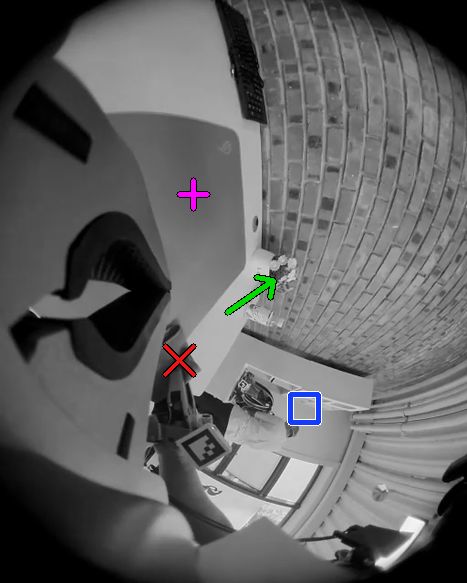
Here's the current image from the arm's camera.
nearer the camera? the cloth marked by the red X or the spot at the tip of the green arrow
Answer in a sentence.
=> The cloth marked by the red X is closer.
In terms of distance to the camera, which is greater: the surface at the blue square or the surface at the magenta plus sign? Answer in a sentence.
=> The surface at the blue square is farther.
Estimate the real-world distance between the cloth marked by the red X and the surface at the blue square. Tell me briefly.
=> approx 2377 mm
